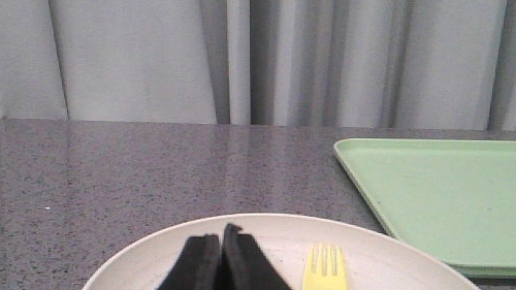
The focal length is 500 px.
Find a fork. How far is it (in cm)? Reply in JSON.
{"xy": [325, 289], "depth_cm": 28.9}
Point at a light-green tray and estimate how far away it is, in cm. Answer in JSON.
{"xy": [468, 201], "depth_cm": 42.5}
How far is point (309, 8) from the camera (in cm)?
63.5
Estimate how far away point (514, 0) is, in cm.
62.3
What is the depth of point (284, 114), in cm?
66.6
